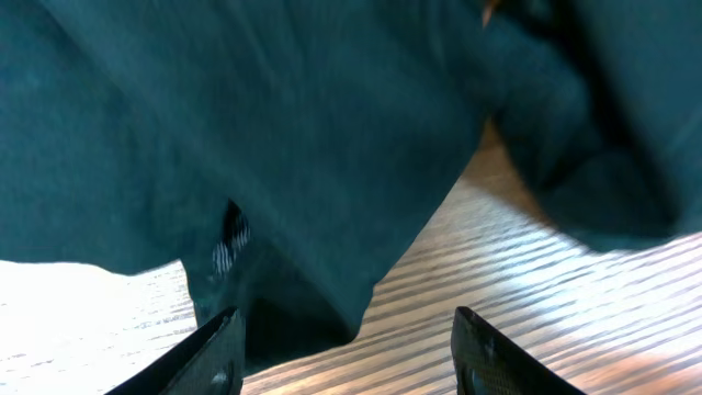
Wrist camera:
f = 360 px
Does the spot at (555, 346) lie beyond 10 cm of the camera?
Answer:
yes
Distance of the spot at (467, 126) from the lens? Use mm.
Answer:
Close to 161 mm.
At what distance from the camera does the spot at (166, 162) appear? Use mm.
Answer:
Estimated at 135 mm.
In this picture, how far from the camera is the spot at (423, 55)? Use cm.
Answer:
Roughly 15.2 cm from the viewpoint.
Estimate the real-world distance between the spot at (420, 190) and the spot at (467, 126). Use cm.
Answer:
About 3.6 cm.
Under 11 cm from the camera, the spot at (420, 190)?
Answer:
no
